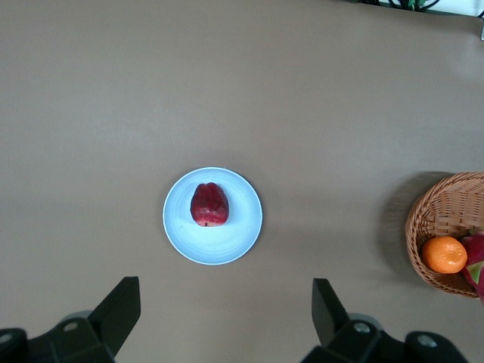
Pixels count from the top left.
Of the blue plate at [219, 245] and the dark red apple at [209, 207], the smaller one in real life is the dark red apple.
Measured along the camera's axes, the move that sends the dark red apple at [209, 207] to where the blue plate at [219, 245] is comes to 13 mm right, 84 mm down and 74 mm forward.
